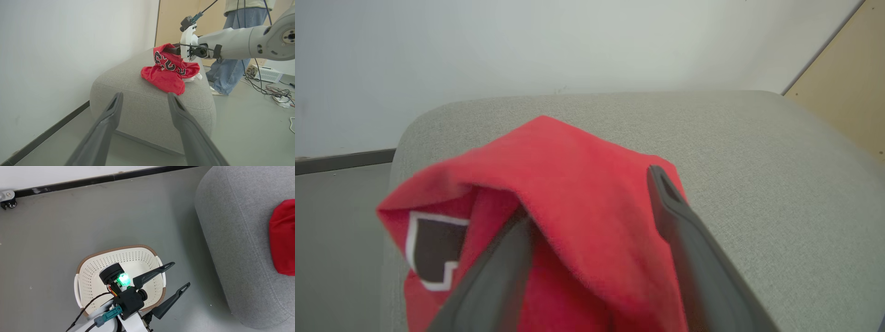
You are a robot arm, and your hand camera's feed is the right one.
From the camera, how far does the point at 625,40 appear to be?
634 mm

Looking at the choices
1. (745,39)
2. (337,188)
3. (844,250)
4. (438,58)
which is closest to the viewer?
(844,250)

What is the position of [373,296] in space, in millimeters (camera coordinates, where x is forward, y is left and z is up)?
(463, 464, -243)

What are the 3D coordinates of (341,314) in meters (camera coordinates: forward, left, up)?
(0.431, 0.507, -0.268)

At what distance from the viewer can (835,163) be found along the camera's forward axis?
38.5cm

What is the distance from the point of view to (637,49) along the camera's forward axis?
2.195 ft

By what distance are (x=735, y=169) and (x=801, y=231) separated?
109 mm

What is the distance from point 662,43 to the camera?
681mm

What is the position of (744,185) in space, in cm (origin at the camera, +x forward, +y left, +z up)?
(30.8, -21.0, -0.3)

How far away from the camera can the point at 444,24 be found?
0.462 metres

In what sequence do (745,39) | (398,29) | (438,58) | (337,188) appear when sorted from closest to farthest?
(398,29)
(438,58)
(337,188)
(745,39)

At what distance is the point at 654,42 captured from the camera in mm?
669

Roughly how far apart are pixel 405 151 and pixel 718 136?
0.445 meters

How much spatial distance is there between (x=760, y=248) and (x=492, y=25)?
635 millimetres

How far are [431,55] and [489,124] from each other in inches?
13.72

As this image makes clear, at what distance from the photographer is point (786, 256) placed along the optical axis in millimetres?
247

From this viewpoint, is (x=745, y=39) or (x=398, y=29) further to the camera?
(x=745, y=39)

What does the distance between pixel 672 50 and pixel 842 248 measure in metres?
0.671

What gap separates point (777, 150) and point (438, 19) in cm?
69.2

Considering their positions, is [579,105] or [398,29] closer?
[579,105]

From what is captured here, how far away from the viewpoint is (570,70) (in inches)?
25.46

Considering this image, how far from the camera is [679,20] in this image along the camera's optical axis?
641 millimetres

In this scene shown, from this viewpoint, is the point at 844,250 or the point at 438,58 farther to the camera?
the point at 438,58
